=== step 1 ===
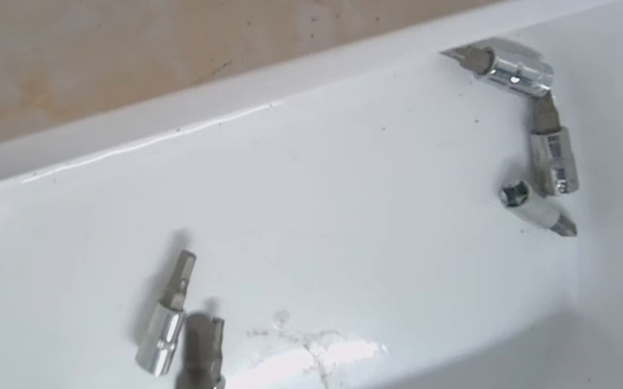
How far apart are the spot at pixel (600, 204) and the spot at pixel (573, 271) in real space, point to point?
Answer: ~2.6 centimetres.
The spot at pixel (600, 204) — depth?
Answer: ~21.0 centimetres.
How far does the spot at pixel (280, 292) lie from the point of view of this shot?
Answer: ~17.9 centimetres.
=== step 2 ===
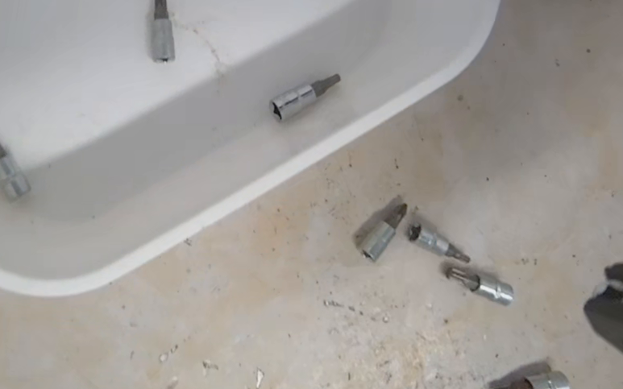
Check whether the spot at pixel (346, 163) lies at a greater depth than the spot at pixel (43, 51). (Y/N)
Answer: Y.
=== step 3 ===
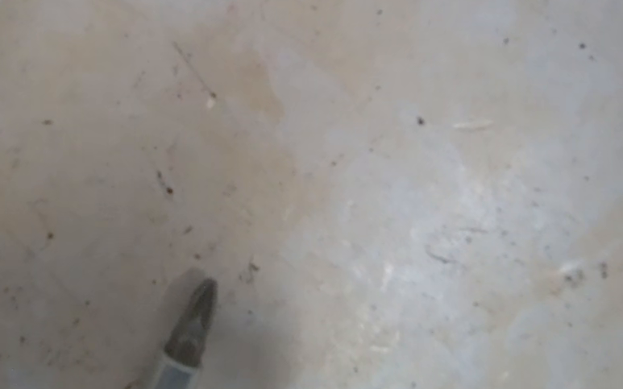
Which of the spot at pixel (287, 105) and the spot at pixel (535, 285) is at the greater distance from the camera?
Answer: The spot at pixel (535, 285).
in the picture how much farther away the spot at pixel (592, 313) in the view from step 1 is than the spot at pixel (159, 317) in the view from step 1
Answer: ~6.0 centimetres.
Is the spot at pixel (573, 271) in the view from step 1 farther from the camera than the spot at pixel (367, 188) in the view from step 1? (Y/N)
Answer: Y.
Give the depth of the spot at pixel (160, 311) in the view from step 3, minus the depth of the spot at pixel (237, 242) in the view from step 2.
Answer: -16.3 centimetres.
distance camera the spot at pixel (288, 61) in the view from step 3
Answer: ~10.0 centimetres.
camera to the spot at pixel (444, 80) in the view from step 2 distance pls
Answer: ~22.7 centimetres.
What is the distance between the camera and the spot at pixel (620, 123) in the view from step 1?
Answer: ~19.0 centimetres.
